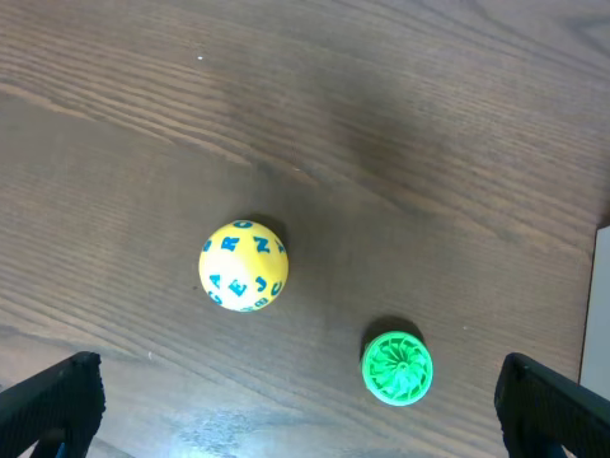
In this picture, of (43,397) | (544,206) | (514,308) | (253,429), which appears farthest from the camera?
(544,206)

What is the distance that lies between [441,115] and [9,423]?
395 mm

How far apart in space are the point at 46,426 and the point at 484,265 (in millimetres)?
343

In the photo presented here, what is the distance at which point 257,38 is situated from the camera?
40.5 centimetres

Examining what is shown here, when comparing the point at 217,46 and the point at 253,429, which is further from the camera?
the point at 217,46

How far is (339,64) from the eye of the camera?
40.1cm

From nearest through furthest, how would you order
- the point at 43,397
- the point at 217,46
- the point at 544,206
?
1. the point at 43,397
2. the point at 544,206
3. the point at 217,46

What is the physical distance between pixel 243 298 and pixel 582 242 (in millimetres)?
297

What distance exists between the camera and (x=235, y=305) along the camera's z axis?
0.289 meters

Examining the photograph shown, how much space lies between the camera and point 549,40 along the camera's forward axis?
0.419 m

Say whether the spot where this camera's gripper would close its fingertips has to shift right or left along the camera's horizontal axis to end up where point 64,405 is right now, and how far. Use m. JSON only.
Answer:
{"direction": "left", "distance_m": 0.044}

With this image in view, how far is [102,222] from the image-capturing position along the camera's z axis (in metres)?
0.348

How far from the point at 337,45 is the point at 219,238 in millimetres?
240

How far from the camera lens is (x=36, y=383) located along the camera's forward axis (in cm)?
7.4

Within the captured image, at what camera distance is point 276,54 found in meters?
0.401

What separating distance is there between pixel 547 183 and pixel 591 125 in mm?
80

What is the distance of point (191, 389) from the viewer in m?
0.315

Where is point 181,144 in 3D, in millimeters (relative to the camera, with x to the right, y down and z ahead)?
(-112, -77, 370)

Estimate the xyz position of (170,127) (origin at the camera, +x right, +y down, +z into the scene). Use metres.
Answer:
(-0.123, -0.093, 0.375)

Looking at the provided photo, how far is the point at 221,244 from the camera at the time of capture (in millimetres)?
284

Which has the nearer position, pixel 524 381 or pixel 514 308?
pixel 524 381

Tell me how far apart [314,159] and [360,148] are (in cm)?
4.3

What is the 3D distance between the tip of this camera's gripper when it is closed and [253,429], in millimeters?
247

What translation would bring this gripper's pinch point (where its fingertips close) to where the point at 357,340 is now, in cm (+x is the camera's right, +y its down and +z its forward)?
(4.5, 5.5, 23.6)

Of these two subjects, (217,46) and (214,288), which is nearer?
(214,288)

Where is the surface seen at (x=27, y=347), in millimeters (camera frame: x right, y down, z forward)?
(-220, 94, 317)

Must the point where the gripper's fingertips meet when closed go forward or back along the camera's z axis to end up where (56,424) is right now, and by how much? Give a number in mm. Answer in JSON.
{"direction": "back", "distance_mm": 18}
